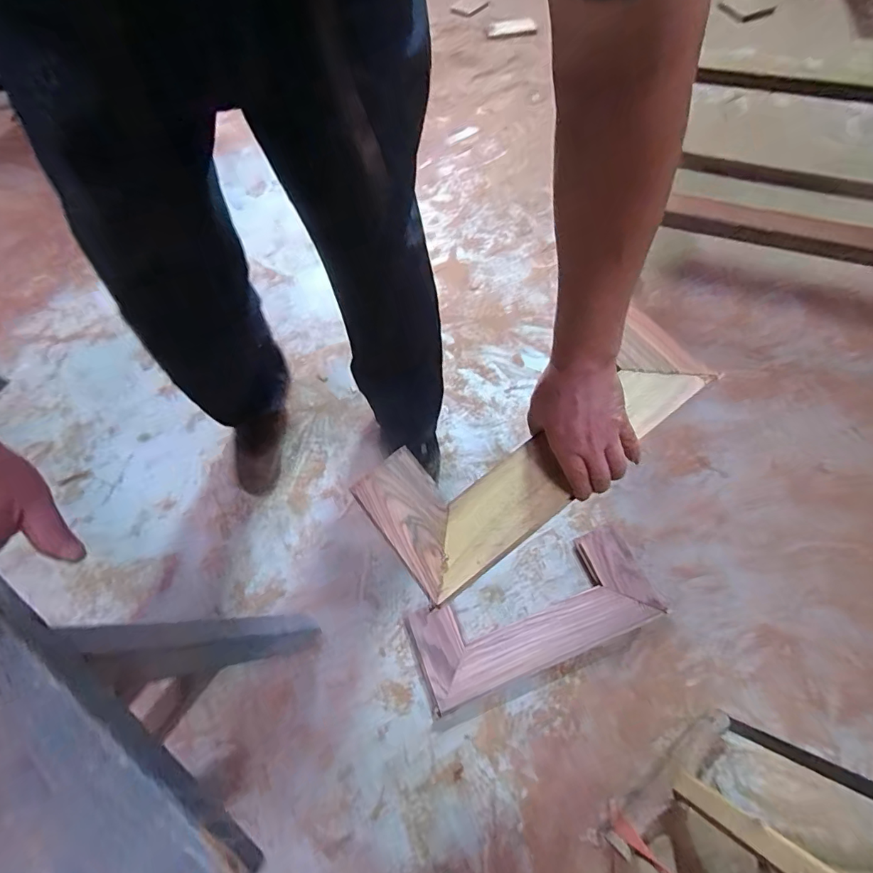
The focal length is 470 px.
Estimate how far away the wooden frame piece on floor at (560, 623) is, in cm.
78.7
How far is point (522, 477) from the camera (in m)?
0.50
